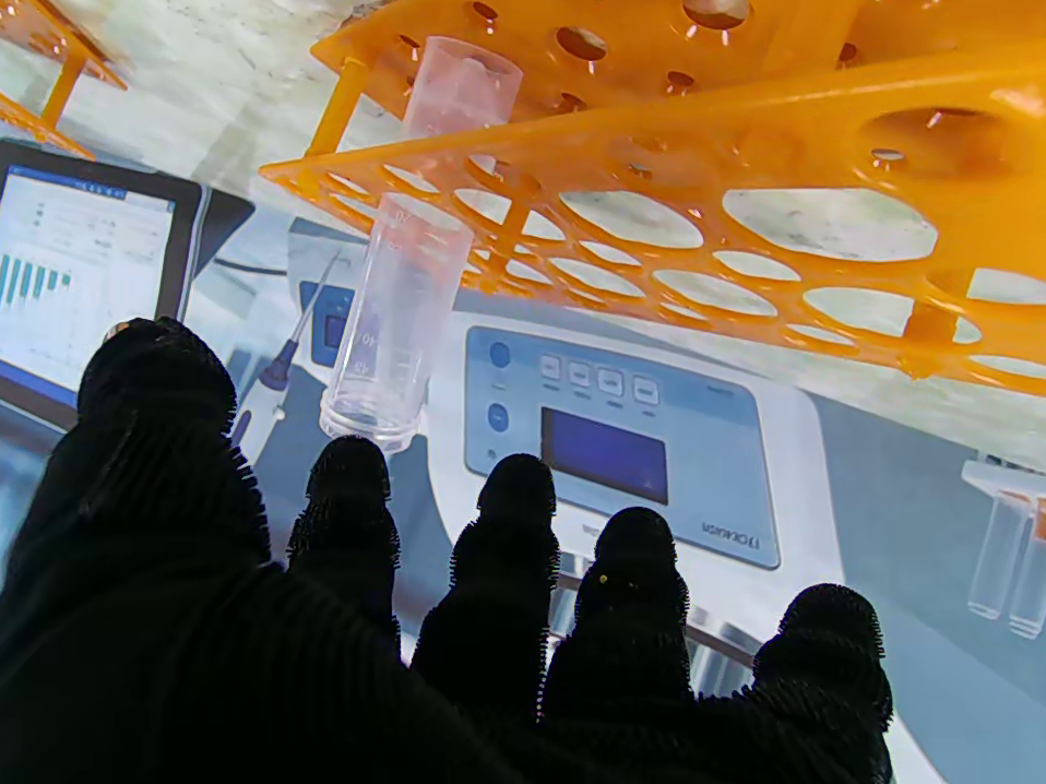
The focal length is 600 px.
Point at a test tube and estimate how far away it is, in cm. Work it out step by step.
Position in the image: (1008, 525)
Endpoints: (983, 616), (1015, 499)
Size in the image = sqrt((1015 - 983)^2 + (616 - 499)^2) = 121 px
Physical size: about 11.8 cm
Depth = focal length * physical size / size in the image = 600 * 11.8 / 121 = 58.5 cm
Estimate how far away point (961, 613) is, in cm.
54.4
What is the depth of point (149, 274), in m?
0.808
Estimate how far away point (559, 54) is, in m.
0.149
